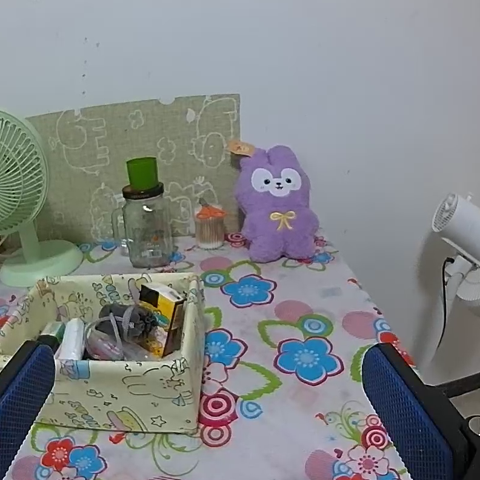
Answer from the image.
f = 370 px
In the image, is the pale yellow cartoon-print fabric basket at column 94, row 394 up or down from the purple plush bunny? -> down
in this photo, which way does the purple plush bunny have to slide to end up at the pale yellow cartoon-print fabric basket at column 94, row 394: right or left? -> left
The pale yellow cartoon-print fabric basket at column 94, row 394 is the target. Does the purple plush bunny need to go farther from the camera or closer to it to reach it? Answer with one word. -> closer
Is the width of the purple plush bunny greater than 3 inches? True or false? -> True
